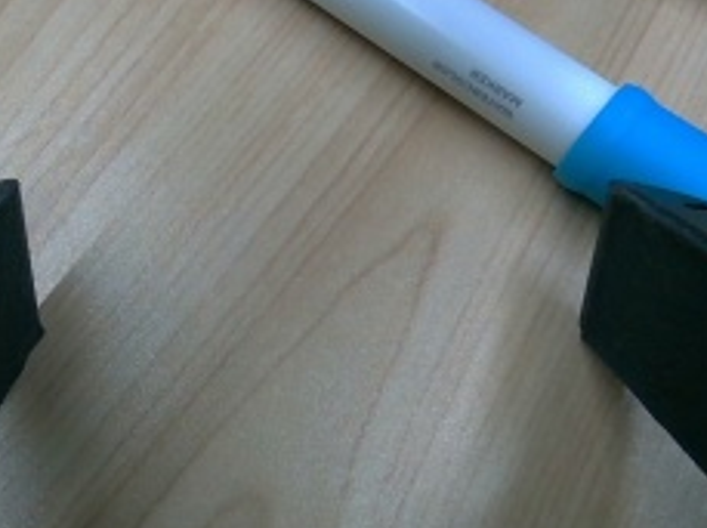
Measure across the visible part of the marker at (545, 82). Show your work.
True size ~ 1.5 cm
Endpoints: (514, 137), (564, 52)
Size in the image = sqrt((564 - 514)**2 + (137 - 52)**2) = 99 px
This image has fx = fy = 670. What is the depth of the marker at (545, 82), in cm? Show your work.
Distance from the camera = focal length * true size / size in the image = 670 * 1.5 / 99 = 10.2 cm
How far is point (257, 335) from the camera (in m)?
0.099
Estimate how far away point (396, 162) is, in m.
0.111
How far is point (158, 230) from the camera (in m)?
0.106
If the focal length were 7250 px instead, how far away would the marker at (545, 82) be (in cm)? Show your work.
Distance from the camera = focal length * true size / size in the image = 7250 * 1.5 / 99 = 109.8 cm
